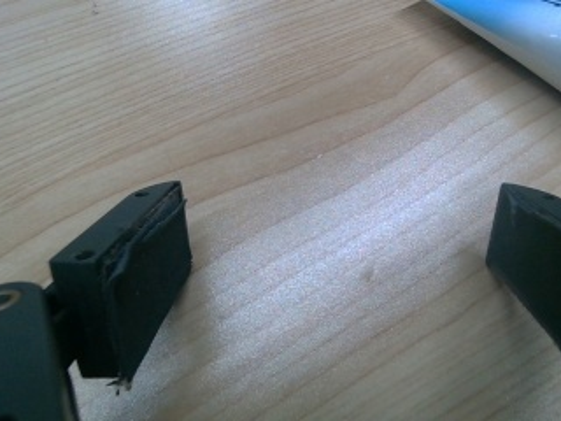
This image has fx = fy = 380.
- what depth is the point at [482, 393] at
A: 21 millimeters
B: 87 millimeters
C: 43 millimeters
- B
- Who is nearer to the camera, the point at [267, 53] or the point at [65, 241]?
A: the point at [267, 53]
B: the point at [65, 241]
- B
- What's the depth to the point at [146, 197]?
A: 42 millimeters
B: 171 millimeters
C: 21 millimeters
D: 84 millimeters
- D
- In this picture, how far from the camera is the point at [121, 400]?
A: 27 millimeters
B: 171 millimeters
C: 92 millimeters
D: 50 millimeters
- C
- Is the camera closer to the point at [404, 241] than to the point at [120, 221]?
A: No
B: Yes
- A
